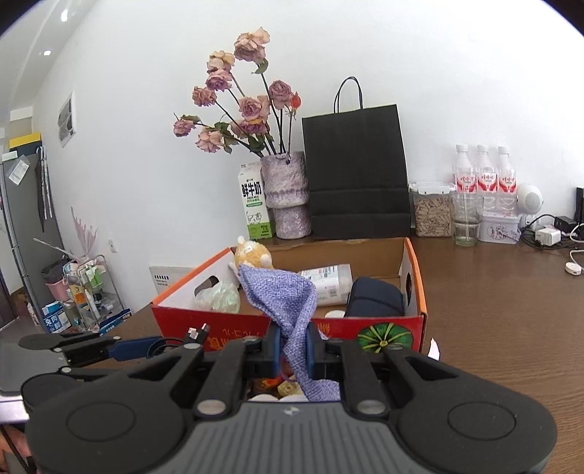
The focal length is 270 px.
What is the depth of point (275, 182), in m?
0.715
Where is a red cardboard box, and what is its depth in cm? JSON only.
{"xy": [390, 260], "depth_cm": 43.5}
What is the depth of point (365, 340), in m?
0.241
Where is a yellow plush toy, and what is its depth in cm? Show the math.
Location: (252, 254)
Opposite edges: (234, 258), (267, 249)
Size in pixels = sqrt((267 - 234)**2 + (258 - 249)**2) = 34 px
Physical size ~ 5.1 cm
Distance from the camera = focal length * physical size / size in pixels = 270 * 5.1 / 34 = 40.5 cm
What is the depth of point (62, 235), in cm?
185.0
